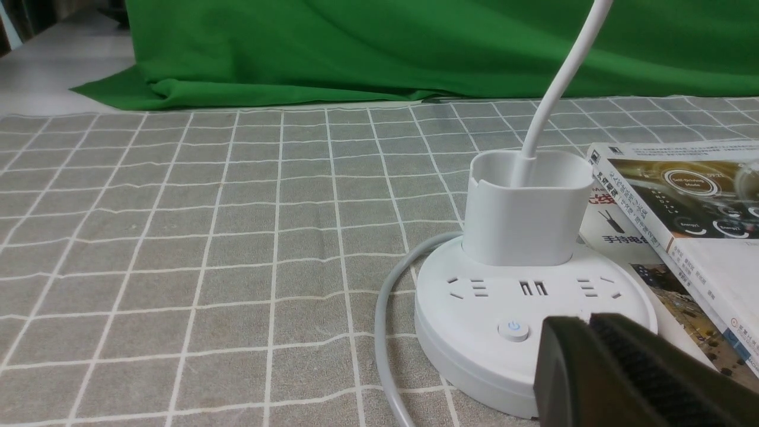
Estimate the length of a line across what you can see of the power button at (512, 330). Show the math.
Actual size ≈ 1.6 cm
Opposite edges: (498, 324), (527, 336)
Size in the image = √((527 - 498)² + (336 - 324)²) = 31 px
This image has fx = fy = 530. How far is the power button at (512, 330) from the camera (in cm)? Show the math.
Distance = focal length · actual size / size in the image = 530 · 1.6 / 31 = 27.4 cm
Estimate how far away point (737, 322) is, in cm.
28.9
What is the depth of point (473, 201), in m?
0.316
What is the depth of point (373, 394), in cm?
27.9
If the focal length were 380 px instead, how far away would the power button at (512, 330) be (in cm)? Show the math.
Distance = focal length · actual size / size in the image = 380 · 1.6 / 31 = 19.6 cm
